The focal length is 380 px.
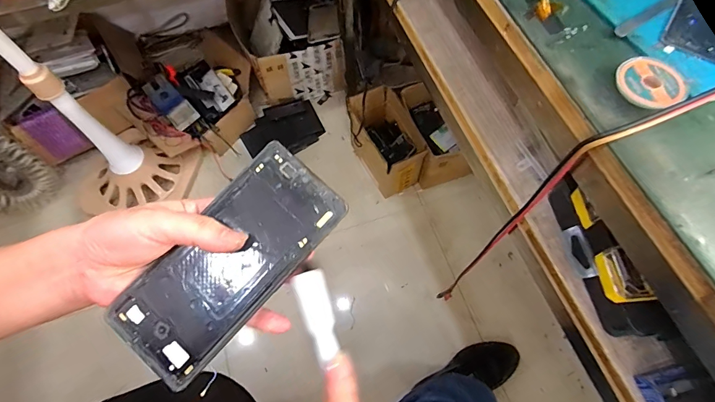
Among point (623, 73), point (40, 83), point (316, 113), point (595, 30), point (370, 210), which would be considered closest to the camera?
point (623, 73)

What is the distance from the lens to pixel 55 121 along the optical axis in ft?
3.319

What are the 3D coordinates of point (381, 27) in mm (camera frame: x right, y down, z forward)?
(76, -554, 1206)

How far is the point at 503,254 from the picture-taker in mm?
1003

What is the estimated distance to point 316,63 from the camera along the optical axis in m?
1.098

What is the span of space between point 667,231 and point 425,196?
0.841m

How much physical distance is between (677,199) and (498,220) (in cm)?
79.3

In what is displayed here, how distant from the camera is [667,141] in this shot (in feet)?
0.842

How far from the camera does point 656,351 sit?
1.098 ft

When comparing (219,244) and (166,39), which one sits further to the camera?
(166,39)

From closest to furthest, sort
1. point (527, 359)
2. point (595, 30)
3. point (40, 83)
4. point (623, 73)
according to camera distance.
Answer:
point (623, 73) < point (595, 30) < point (40, 83) < point (527, 359)

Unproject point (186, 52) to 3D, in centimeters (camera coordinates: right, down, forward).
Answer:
(-59.0, -51.1, 130.4)

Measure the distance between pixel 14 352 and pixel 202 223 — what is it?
3.618 ft

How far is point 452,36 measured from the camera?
0.502 metres

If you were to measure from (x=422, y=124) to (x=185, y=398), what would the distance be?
2.757 ft

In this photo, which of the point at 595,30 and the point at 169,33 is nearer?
the point at 595,30

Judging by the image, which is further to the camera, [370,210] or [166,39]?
[166,39]

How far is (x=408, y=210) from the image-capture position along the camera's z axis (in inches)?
41.83

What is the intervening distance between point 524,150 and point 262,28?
95.1 centimetres

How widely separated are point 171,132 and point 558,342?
3.796ft

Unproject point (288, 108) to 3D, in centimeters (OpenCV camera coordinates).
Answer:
(-21.6, -29.0, 118.5)

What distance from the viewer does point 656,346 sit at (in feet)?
1.104

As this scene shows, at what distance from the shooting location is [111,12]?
1.212 metres
